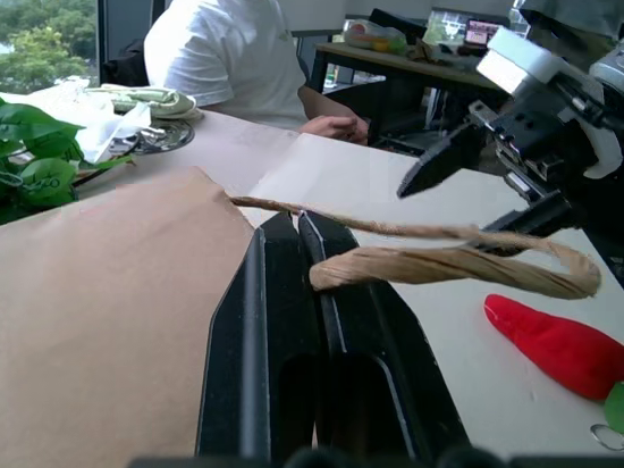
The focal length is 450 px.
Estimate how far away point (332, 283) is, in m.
0.07
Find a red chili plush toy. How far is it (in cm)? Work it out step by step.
Pixel: (582, 358)
Edge pixels: (540, 368), (565, 319)
Size in the image = √((565 − 540)² + (368 − 319)²) = 55 px
Actual size ≈ 3.8 cm
Depth = focal length × actual size ÷ size in the image = 450 × 3.8 ÷ 55 = 31.1 cm
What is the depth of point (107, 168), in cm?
49.2
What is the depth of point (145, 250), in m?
0.17
